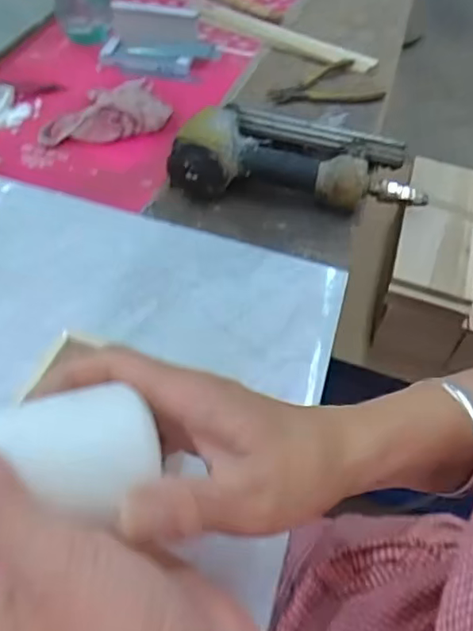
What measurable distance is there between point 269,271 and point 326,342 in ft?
0.283

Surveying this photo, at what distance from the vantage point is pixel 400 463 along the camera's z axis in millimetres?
269

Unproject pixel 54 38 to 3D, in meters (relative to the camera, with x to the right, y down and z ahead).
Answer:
(-0.255, -0.388, 0.741)

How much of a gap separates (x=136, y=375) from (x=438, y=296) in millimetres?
529

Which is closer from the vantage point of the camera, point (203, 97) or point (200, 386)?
point (200, 386)

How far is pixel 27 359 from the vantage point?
43.0cm

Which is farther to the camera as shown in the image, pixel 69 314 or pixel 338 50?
pixel 338 50

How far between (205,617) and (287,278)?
332 mm

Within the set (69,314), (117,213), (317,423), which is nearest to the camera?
(317,423)

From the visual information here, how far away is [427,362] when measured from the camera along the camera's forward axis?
0.751m

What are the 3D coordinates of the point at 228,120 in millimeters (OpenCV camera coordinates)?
(-8, -202, 559)

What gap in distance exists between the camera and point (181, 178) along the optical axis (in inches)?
21.14

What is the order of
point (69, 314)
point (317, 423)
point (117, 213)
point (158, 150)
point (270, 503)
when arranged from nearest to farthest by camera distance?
point (270, 503)
point (317, 423)
point (69, 314)
point (117, 213)
point (158, 150)

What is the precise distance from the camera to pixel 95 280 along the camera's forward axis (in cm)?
47.8

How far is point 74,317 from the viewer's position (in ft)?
1.477

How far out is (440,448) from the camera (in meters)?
0.281

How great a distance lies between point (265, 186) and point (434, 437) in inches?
13.46

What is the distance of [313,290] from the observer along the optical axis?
486 mm

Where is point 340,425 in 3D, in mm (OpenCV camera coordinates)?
(49, 51, 267)

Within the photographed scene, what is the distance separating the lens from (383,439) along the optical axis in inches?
10.68

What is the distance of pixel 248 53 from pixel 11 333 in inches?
22.22

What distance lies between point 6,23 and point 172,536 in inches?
35.54

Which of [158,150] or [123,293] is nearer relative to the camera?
[123,293]
